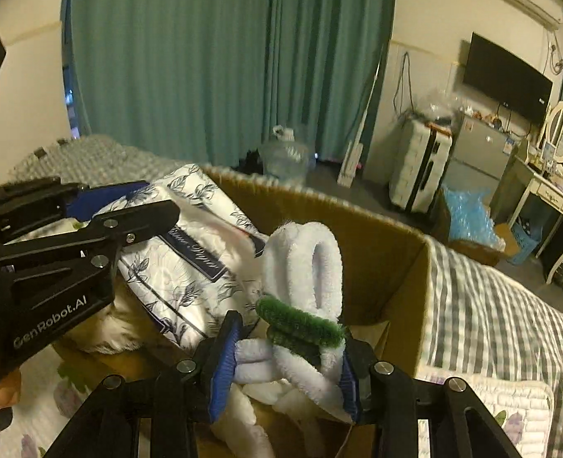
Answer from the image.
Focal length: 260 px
> From where this photo was taken, how far away is the tissue pack near [186, 239], in meters? Format: JSON
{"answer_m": 0.13}
> What's the depth of the point at [246, 444] in this frame, in meters? Format: JSON
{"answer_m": 0.13}
> distance camera the point at [394, 94]
Answer in meters. Format: JSON
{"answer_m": 1.54}
> Is the gap between the camera and the point at [425, 106] smaller than 2.8 m? Format: JSON
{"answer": true}
> Find the real distance, not the image one, between the point at [233, 44] and the tissue pack near [186, 239]. Answer in meters. Format: JSON
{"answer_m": 1.73}
> Is the point at [221, 60] less than 2 m out from the lens? Format: JSON
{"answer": true}
